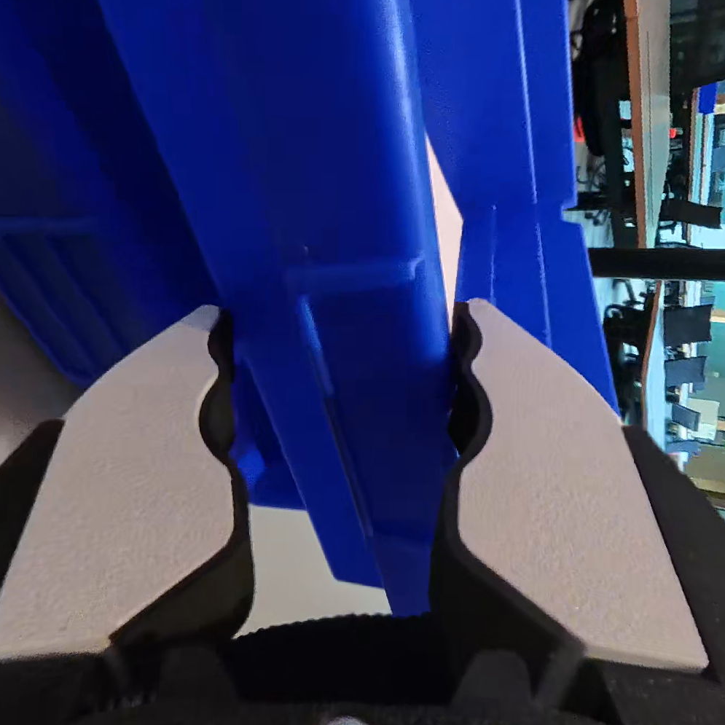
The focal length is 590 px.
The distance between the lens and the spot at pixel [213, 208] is 4.3 in.
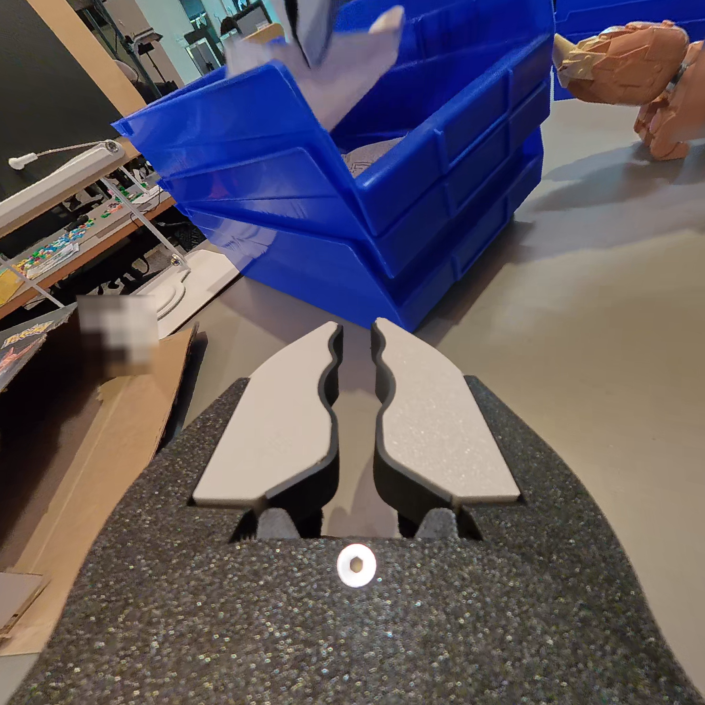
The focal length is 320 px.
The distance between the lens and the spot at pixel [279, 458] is 2.8 in.
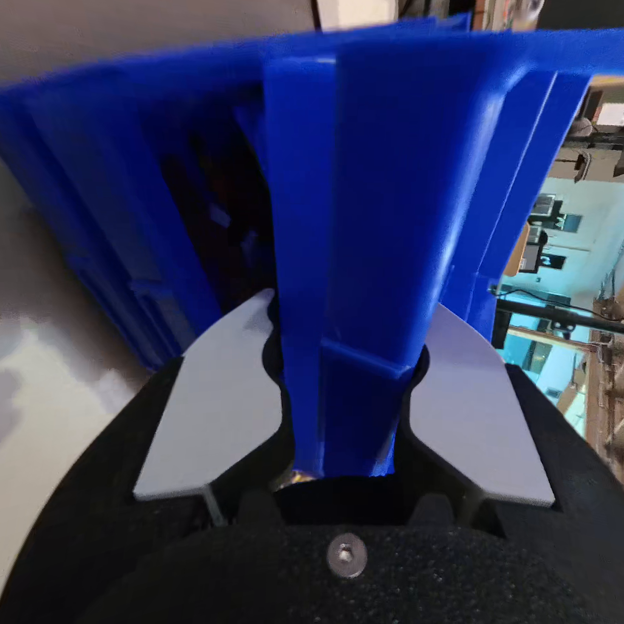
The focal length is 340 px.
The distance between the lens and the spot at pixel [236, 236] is 7.7 in.
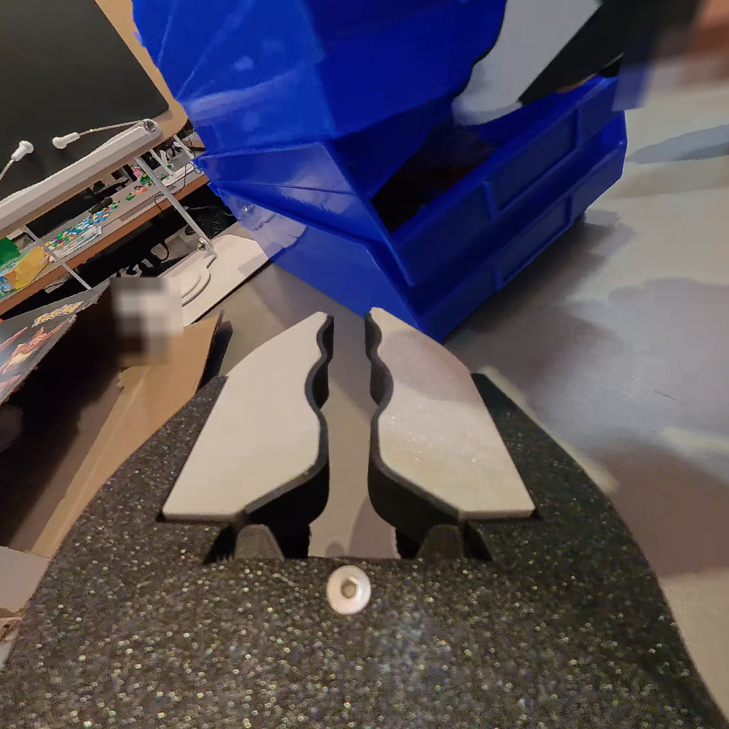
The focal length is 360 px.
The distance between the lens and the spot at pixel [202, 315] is 15.7 in.
